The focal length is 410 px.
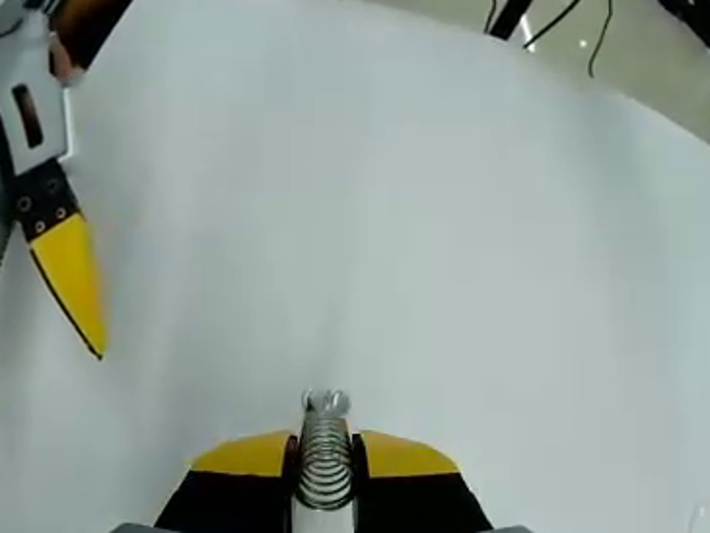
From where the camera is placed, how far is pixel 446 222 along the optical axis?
258mm

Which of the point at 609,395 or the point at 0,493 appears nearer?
the point at 0,493

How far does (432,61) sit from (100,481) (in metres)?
0.38

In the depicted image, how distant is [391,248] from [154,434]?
0.553 feet

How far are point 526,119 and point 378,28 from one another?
14.7 centimetres

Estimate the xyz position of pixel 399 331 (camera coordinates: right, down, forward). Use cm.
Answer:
(2.5, 3.6, 22.8)

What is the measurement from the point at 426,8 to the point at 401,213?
1674 mm

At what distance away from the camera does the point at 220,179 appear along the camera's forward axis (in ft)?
0.77

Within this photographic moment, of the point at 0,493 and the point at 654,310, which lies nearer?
the point at 0,493

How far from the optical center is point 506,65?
1.097 ft

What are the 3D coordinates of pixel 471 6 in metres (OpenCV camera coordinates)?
(0.574, -1.187, 1.586)

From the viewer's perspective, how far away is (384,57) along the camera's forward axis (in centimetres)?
29.9

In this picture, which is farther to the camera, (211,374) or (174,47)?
(174,47)

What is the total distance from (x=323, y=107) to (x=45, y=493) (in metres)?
0.30

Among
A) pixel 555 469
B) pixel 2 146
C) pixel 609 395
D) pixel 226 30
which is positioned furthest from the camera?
pixel 226 30

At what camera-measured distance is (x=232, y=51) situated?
0.27m

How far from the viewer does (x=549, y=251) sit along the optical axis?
27.1 cm

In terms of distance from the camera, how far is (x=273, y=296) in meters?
0.22

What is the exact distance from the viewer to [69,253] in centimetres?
11.0

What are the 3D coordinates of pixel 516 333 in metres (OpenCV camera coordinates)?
(0.102, 0.042, 0.244)

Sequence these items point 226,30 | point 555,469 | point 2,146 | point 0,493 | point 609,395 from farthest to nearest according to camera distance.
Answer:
point 226,30
point 609,395
point 555,469
point 0,493
point 2,146

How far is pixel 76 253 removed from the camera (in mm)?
111

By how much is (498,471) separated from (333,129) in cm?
24.0
